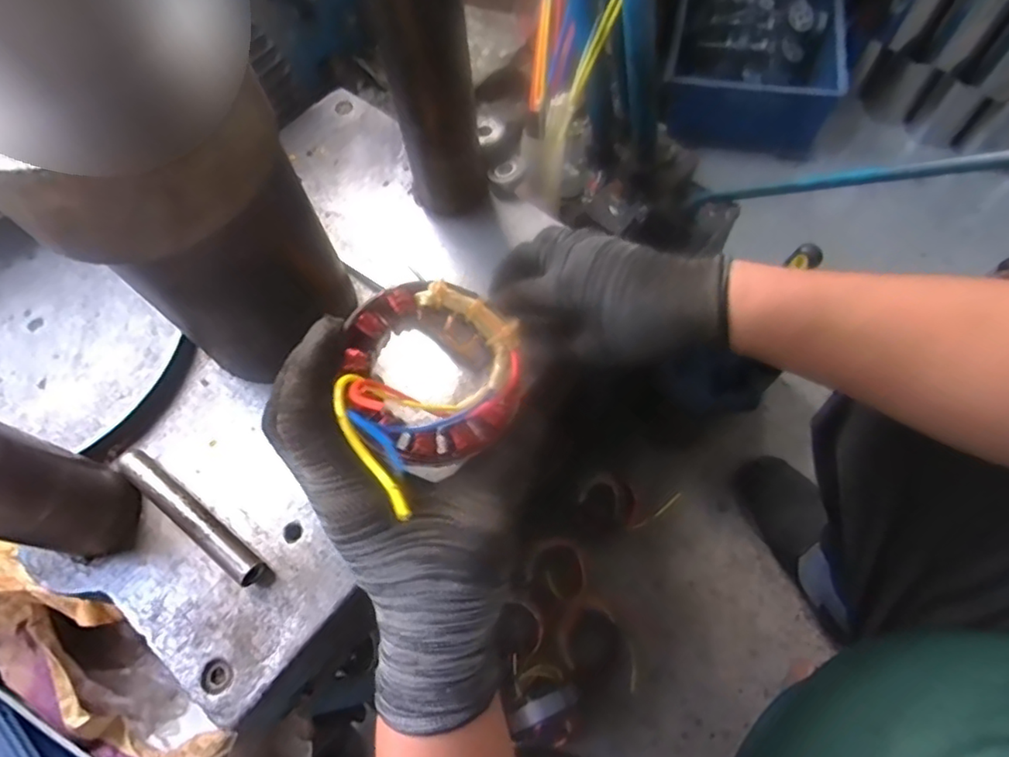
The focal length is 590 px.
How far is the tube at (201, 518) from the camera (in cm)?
43.7
